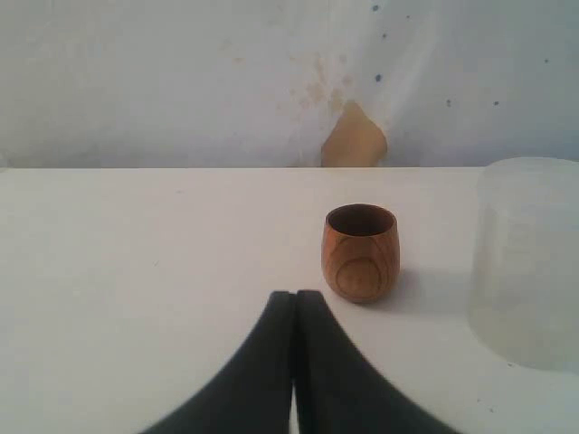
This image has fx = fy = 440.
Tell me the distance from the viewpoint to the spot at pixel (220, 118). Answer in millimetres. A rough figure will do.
776 mm.

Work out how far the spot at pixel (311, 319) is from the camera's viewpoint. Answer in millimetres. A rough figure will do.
97 mm.

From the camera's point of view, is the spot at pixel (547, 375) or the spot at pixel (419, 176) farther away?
The spot at pixel (419, 176).

